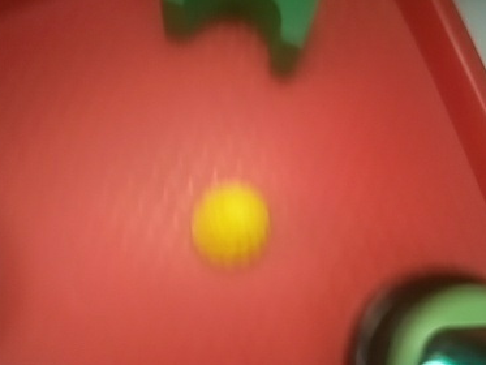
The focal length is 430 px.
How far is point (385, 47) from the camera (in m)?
0.201
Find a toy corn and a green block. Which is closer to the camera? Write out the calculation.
Toy corn: pixel (231, 222), depth ≈ 16.1 cm
Green block: pixel (236, 1), depth ≈ 18.2 cm
Comparison: 16.1 < 18.2
Answer: toy corn
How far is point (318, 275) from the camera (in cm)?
18.9
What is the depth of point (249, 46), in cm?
19.4
